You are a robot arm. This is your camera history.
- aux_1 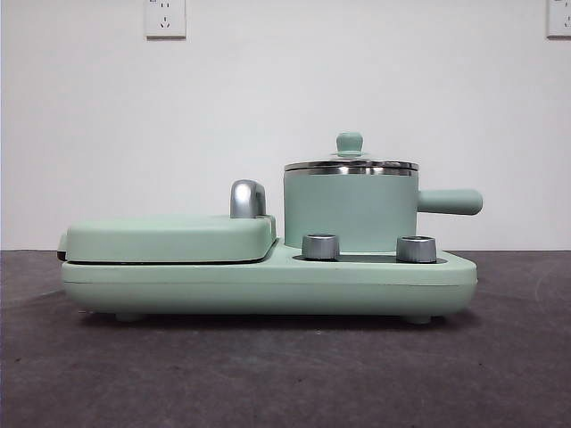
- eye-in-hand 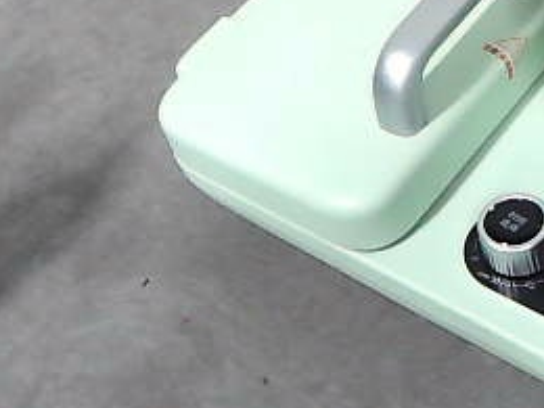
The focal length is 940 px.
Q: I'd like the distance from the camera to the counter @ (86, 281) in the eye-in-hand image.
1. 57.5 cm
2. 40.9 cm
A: 1
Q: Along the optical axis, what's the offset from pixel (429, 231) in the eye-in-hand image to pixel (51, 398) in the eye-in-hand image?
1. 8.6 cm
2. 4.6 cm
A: 1
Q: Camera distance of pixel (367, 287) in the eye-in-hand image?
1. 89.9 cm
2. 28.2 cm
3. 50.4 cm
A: 3
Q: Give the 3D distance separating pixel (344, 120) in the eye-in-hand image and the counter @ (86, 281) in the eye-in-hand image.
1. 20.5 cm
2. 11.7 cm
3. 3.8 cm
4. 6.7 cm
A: 1
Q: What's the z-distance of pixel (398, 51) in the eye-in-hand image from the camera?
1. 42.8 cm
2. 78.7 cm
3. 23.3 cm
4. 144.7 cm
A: 1
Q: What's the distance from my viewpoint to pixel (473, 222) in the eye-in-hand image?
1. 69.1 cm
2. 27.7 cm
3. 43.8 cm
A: 3
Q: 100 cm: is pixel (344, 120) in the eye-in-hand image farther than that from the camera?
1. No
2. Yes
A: 1
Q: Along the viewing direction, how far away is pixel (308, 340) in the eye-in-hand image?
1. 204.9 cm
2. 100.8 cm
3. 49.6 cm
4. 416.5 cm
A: 3
